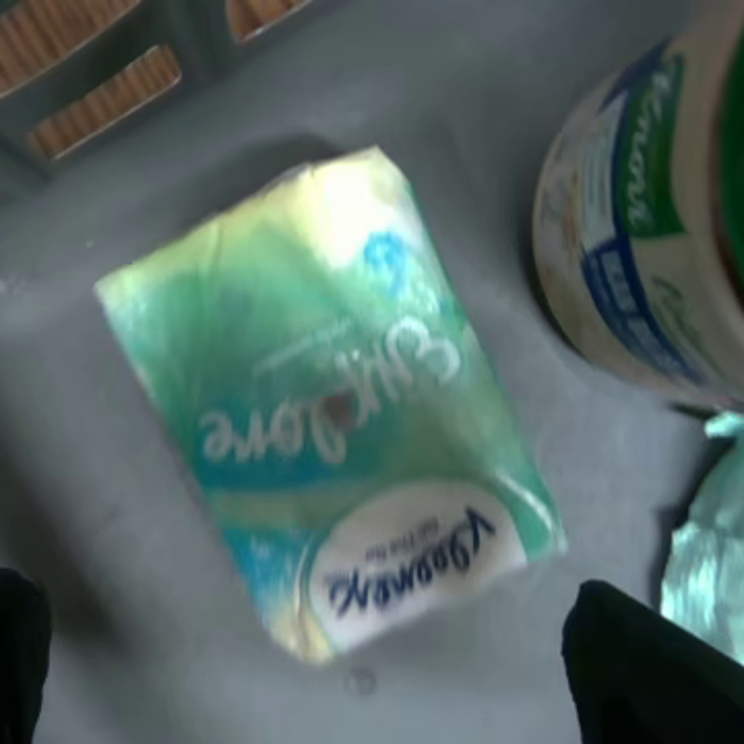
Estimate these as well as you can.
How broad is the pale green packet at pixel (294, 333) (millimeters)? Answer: Roughly 49 millimetres
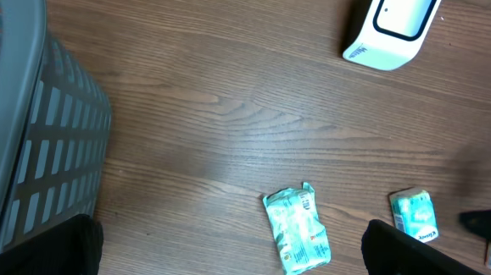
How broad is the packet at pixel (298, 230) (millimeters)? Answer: Roughly 68 millimetres
